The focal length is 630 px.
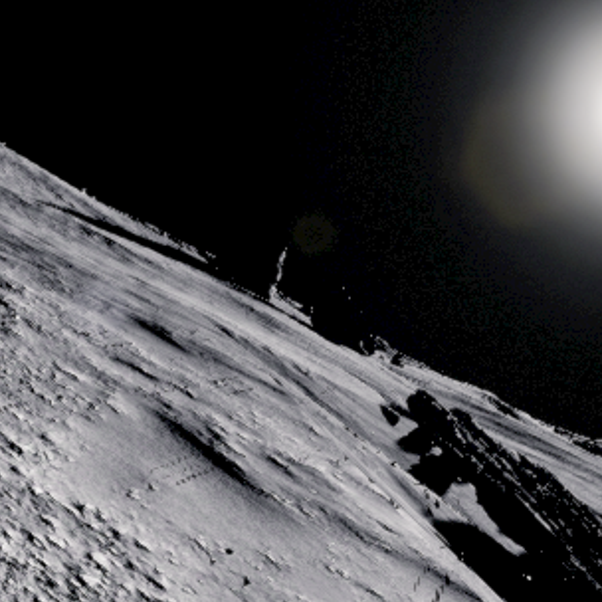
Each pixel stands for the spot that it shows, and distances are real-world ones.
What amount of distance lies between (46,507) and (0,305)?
9.39 feet

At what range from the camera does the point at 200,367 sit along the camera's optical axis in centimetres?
670

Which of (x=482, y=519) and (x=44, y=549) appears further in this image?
(x=482, y=519)

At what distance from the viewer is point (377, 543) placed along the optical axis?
3.76m

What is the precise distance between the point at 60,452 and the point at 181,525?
23.0 inches

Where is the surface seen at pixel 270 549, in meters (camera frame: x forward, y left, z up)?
(2.82, 0.15, -1.08)

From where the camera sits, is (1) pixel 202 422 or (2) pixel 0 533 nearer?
(2) pixel 0 533

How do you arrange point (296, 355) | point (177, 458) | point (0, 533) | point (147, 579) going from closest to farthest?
point (0, 533) → point (147, 579) → point (177, 458) → point (296, 355)

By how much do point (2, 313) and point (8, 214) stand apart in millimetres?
17061

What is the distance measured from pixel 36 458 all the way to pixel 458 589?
8.30 ft

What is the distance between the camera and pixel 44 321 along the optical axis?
475 centimetres

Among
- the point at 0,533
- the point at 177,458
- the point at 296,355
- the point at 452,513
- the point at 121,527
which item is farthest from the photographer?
the point at 296,355

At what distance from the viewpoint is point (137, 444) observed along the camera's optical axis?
3175mm

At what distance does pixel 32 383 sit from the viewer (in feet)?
10.5

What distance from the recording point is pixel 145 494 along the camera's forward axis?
2.65 meters

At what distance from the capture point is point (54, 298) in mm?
6319

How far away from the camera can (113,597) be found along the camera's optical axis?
1795 millimetres

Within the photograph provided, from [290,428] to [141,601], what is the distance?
398 cm

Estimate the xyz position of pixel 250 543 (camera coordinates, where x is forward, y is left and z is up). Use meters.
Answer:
(2.76, 0.23, -1.03)

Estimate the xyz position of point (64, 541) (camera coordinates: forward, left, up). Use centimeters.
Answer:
(191, 74, -74)

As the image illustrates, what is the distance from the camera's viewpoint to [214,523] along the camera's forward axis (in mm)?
2750

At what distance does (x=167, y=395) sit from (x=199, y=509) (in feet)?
5.90

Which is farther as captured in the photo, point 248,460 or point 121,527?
point 248,460
